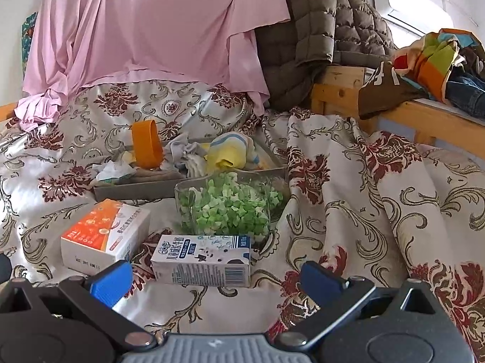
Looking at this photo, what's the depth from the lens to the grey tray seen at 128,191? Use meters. around 0.445 m
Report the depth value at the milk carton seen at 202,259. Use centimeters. around 28.3 cm
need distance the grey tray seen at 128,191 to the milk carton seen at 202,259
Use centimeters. around 22.8 cm
